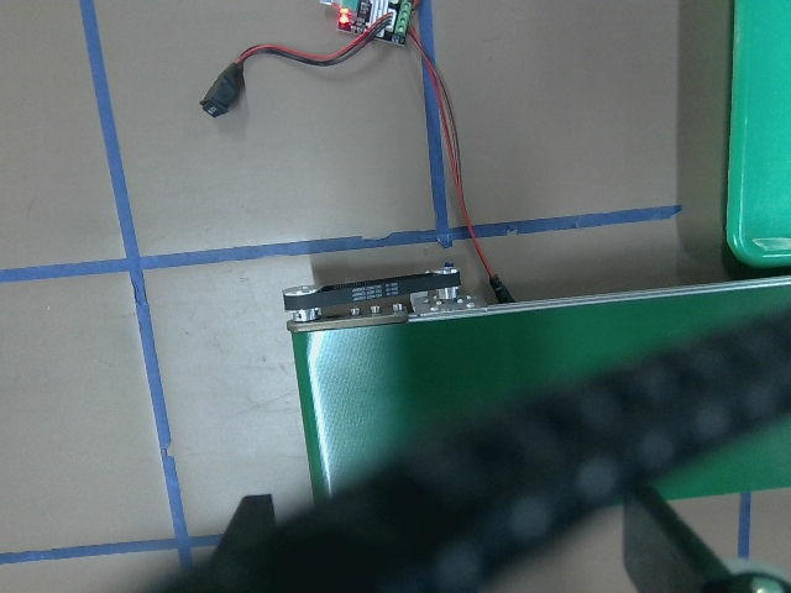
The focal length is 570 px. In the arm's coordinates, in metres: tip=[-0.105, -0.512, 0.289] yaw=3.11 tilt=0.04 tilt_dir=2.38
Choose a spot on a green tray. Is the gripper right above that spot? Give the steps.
Green tray: pixel (759, 194)
Spot straight below the gripper: (409, 338)
Gap right in the picture: about 0.271 m
Gap up in the picture: about 0.092 m
Picture right, in the arm's axes = (cos(yaw), sin(yaw)) = (cos(3.11), sin(3.11)) = (-1.000, 0.032)
Picture up, in the arm's axes = (-sin(yaw), cos(yaw)) = (-0.032, -1.000)
Move = gap right * picture right + gap up * picture up = 0.271 * (-1.000, 0.032) + 0.092 * (-0.032, -1.000) = (-0.274, -0.083) m
New position = tip + move = (-0.105, -0.512) + (-0.274, -0.083) = (-0.379, -0.595) m
Distance to move = sqrt((-0.274)^2 + (-0.083)^2) = 0.286 m
Lined up (within 0.02 m)? 0.286 >= 0.02, so no
